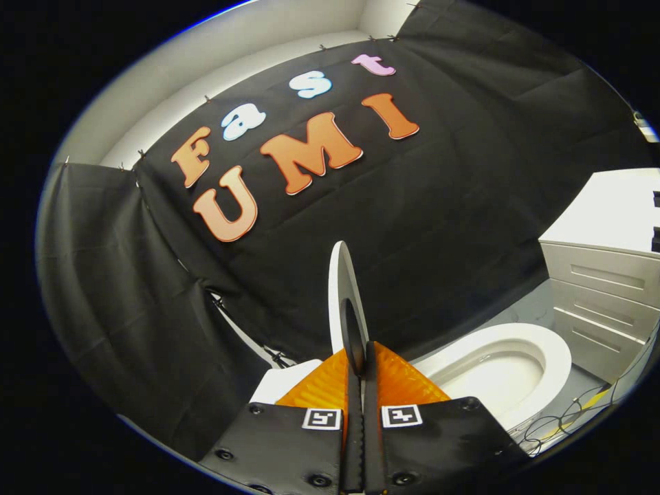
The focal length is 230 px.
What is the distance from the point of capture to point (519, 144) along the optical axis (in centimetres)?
74.4

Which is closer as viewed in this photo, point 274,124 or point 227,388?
point 227,388

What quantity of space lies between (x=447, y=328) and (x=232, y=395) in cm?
114.5

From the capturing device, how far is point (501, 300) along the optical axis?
0.937 m

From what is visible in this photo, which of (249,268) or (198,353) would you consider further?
(249,268)

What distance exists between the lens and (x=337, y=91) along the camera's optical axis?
854 millimetres

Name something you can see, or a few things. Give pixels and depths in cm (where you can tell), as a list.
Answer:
- grey floor [527, 306]: 81.5 cm
- bowl [493, 375]
- toilet lid [343, 289]
- pale cabinet [606, 289]
- toilet seat [551, 350]

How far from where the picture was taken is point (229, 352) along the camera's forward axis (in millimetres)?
926

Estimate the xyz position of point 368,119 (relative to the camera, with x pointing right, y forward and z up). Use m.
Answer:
(0.149, 0.865, 0.677)

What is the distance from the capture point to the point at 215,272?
1067mm

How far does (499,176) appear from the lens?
82.9cm

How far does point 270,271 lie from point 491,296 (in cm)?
114.4

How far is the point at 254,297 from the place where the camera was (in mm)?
1113

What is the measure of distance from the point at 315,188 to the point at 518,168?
1047 millimetres

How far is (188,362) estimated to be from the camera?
26.57 inches

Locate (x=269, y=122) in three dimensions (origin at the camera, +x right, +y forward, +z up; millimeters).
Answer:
(-316, 899, 688)

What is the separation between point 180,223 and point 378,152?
3.552ft
